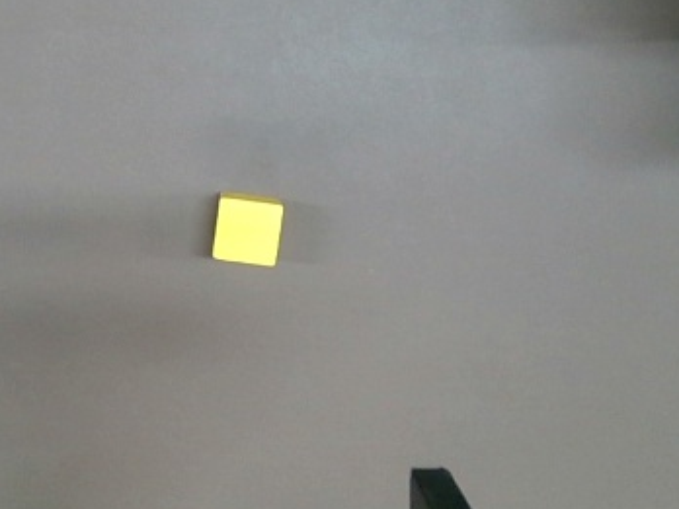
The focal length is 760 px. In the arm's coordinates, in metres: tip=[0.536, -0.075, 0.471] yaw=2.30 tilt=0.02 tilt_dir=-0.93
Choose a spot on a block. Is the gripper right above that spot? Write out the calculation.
Block: pixel (248, 233)
Going straight down, the gripper lands at: (232, 223)
Offset right in the picture ≈ 0.012 m
Offset up in the picture ≈ -0.007 m
Picture right, in the arm's axes = (cos(yaw), sin(yaw)) = (cos(2.30), sin(2.30)) = (-0.666, 0.746)
Picture up, in the arm's axes = (-sin(yaw), cos(yaw)) = (-0.746, -0.666)
Move = offset right · picture right + offset up · picture up = 0.012 · (-0.666, 0.746) + (-0.007) · (-0.746, -0.666) = (-0.003, 0.014) m
New position = tip + move = (0.536, -0.075) + (-0.003, 0.014) = (0.533, -0.061) m
Length of the move = √((-0.003)² + 0.014²) = 0.014 m
Lined up (within 0.02 m)? 0.014 < 0.02, so yes
